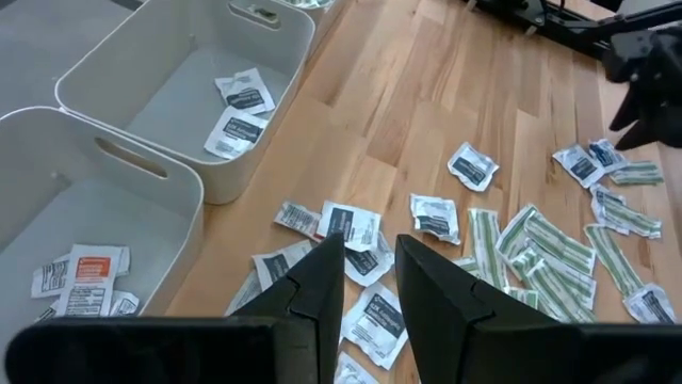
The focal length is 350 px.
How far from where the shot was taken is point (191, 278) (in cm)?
27.2

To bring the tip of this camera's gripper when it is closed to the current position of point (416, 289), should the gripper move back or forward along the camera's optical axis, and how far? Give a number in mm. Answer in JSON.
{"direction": "back", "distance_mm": 24}

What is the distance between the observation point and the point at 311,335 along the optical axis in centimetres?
5.0

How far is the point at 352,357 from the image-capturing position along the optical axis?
270mm

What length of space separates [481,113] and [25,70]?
164.9 cm

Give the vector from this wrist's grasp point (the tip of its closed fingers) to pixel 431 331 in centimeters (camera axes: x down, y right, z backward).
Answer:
(1.1, 0.9, 3.3)

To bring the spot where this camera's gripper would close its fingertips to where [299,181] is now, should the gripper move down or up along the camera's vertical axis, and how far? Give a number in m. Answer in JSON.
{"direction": "up", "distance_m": 0.032}

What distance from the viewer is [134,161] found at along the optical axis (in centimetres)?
25.2

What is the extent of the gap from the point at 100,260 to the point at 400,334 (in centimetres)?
24.1

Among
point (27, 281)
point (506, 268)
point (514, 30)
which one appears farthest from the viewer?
point (514, 30)

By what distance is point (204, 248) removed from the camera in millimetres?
285

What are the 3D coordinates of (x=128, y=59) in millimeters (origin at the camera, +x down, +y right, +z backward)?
(-116, -184, -293)

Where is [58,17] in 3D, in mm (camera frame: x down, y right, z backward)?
(-745, -1199, -1438)

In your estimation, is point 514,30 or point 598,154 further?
point 514,30

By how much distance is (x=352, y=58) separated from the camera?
17.25 inches

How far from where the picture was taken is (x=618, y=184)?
1.432ft

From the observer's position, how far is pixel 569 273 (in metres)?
0.353

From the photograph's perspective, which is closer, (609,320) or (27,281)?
(27,281)

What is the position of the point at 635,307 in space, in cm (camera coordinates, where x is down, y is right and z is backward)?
(11.6, 30.1, -35.1)

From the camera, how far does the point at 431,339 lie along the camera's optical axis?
0.076 metres

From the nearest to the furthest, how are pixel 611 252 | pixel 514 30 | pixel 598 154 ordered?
pixel 611 252, pixel 598 154, pixel 514 30

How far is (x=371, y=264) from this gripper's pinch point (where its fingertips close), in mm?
204

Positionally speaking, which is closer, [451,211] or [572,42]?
[451,211]

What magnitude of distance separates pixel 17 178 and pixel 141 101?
121mm

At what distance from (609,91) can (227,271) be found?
61.4cm

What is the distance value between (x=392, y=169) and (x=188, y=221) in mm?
206

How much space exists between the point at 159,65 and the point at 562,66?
56.8 centimetres
